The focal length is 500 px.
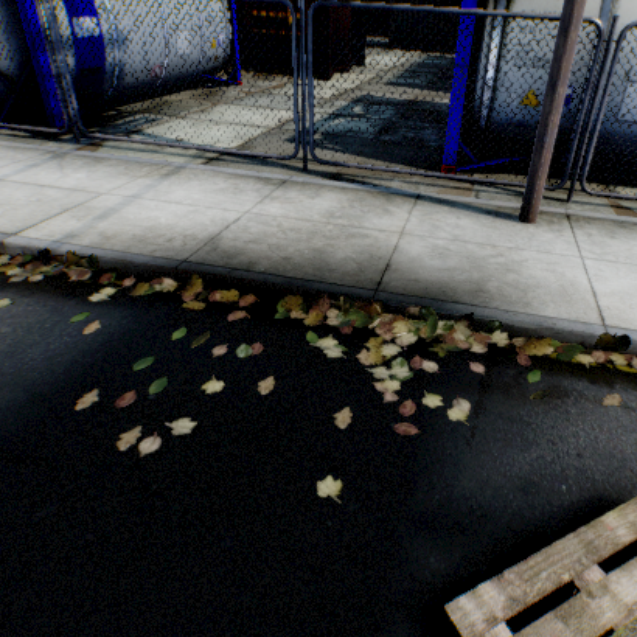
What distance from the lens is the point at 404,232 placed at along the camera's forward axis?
5.43m

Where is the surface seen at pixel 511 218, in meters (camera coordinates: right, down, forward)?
(2.39, -1.24, 5.81)

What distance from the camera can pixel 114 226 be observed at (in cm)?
552

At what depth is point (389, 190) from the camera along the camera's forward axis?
6635 millimetres

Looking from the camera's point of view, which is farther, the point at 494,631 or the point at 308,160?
the point at 308,160

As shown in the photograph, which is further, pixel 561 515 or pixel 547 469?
pixel 547 469

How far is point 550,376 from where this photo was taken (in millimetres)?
3616

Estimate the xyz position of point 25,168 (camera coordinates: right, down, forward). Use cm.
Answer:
(-390, -206, 718)

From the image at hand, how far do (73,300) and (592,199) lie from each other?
6.36m

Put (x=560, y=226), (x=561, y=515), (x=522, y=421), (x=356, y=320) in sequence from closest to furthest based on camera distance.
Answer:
(x=561, y=515), (x=522, y=421), (x=356, y=320), (x=560, y=226)

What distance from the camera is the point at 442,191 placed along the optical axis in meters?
6.61

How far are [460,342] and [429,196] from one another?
3094 millimetres

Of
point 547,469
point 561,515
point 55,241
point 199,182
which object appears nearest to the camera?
point 561,515

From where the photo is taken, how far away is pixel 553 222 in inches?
224

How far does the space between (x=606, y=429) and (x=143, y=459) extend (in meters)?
2.93

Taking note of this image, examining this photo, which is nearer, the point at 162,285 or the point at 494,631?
the point at 494,631

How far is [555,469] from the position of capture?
2.90 meters

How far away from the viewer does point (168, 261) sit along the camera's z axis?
15.8ft

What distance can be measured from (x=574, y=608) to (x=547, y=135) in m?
4.65

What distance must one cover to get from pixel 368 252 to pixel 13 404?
123 inches

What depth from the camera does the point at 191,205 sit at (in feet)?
19.9

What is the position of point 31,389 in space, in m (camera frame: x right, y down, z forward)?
(-1.90, 0.46, 3.65)

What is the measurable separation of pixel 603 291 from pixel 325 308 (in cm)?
256
